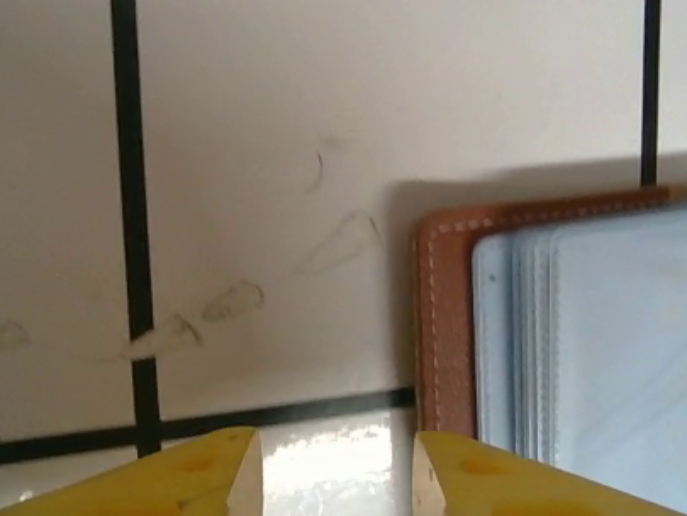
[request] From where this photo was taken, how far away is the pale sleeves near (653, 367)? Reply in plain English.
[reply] The depth is 4.9 inches.
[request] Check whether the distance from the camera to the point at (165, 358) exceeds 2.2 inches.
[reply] Yes
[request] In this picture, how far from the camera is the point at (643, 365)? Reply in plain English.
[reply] About 4.9 inches from the camera.
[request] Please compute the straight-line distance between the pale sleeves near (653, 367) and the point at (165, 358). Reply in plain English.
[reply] It's about 3.4 inches.
